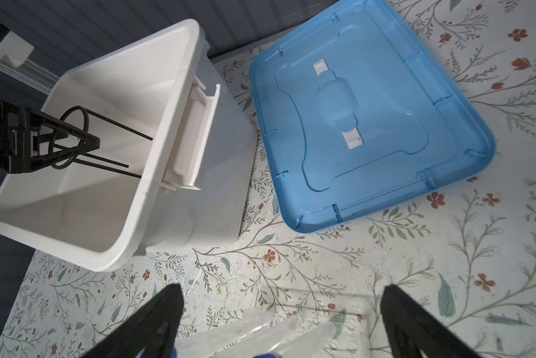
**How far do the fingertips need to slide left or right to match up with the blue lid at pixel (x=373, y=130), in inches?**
4.9 inches to the right

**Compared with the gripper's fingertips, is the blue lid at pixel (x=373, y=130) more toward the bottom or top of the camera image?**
Top

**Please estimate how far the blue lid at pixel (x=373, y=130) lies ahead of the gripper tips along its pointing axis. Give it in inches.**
About 8.1 inches

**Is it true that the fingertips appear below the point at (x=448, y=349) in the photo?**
No

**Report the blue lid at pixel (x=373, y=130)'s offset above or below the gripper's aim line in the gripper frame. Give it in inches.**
0.7 inches up

